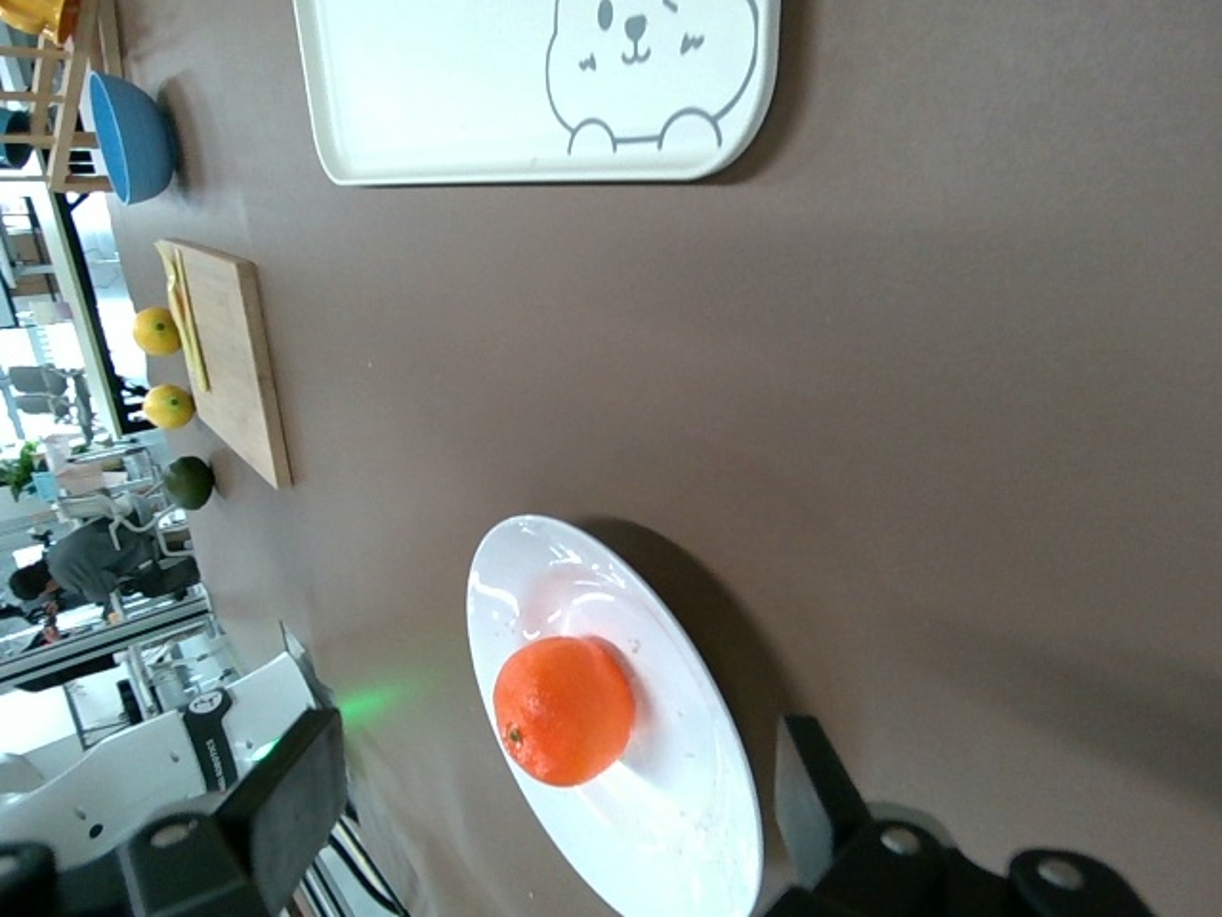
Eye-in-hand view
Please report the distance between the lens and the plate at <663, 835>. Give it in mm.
385 mm.
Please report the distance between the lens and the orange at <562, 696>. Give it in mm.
357 mm.
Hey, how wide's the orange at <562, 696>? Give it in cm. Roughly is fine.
7 cm.
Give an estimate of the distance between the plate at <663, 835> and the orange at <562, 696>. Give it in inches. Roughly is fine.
4 in.
